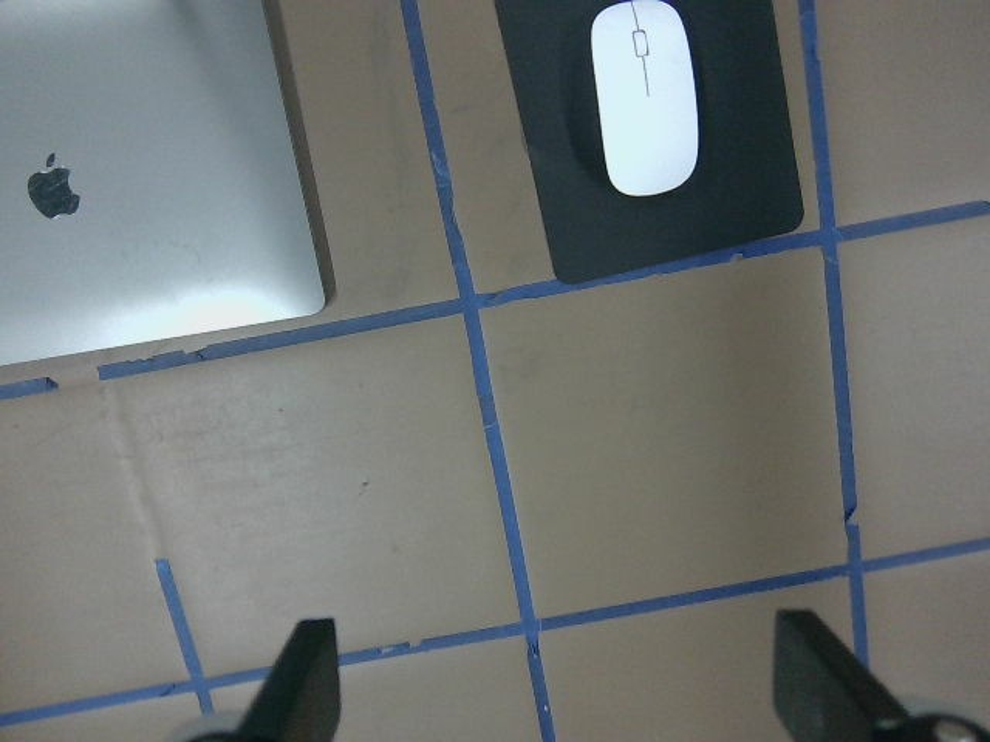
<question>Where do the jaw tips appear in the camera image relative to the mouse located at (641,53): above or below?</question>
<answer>below</answer>
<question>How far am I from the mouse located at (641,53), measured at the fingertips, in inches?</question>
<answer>approximately 14 in</answer>
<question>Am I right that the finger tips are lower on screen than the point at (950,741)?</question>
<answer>no</answer>
